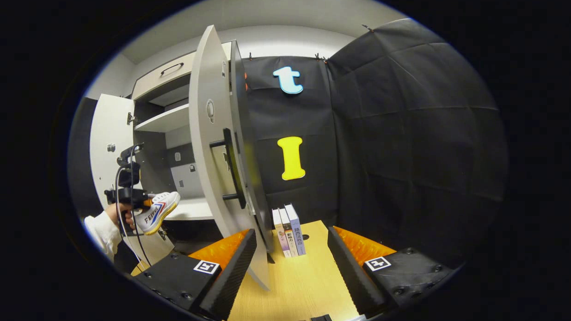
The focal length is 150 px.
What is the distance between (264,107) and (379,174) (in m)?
0.84

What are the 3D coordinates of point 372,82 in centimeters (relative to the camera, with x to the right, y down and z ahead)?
(46.4, -48.3, 59.1)

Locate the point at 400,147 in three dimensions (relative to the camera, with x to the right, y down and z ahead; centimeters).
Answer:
(52.3, -7.0, 52.7)

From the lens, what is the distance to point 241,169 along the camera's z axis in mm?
437

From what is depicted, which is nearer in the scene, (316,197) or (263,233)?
(263,233)

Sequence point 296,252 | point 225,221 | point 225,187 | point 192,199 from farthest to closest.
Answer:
point 192,199 > point 296,252 > point 225,187 > point 225,221

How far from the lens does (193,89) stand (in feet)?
0.55

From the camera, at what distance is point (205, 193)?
0.19 meters

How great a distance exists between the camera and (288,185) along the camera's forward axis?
1.02 metres

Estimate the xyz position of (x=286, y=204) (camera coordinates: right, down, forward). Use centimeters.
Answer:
(0.6, 36.2, 102.9)

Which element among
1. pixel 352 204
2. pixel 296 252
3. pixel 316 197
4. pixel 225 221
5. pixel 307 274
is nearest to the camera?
pixel 225 221

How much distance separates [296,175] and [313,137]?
33.0 cm

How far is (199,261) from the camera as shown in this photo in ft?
0.21

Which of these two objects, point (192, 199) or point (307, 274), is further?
point (192, 199)

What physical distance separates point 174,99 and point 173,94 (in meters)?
0.08

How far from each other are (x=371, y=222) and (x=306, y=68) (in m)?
1.35

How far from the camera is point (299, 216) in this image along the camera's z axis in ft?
3.49

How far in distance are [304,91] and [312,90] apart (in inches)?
2.43

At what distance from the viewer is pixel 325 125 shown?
3.372 ft

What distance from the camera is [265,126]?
94.4cm

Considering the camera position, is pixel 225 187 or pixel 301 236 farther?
pixel 301 236

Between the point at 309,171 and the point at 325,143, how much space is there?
0.26m

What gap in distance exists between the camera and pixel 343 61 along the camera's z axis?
2.502ft
